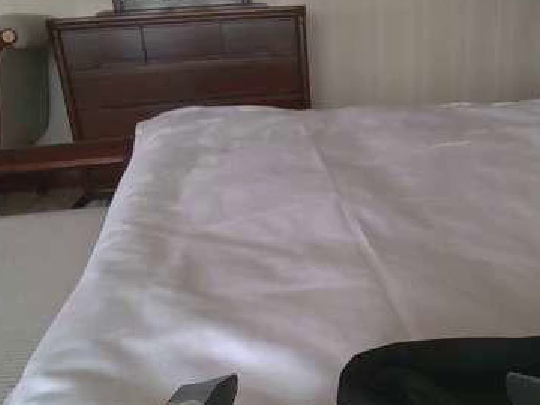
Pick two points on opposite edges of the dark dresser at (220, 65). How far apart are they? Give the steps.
True span ≈ 113.5 cm
Edges: (62, 80), (307, 57)
Span in pixels = √((307 - 62)² + (80 - 57)²) = 246 px
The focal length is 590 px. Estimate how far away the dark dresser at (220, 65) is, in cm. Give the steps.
Distance = focal length × true span / span in pixels = 590 × 113.5 / 246 = 272.2 cm
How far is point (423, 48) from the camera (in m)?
3.423
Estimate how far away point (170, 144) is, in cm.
115.3
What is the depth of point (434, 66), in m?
3.469
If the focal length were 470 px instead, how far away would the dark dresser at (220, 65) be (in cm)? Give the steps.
Distance = focal length × true span / span in pixels = 470 × 113.5 / 246 = 216.8 cm
